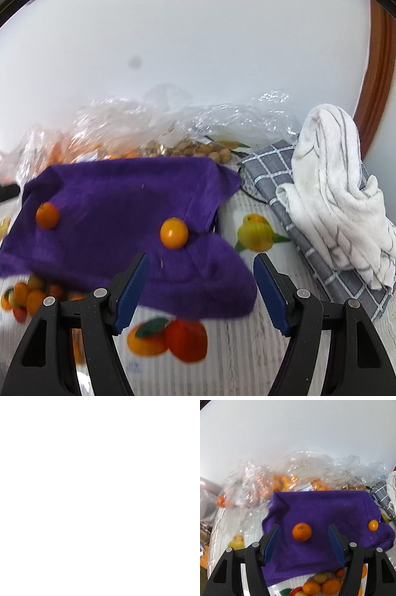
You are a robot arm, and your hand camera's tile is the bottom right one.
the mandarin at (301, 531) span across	1.7 in
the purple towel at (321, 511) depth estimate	10.7 in
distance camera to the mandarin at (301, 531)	7.6 in
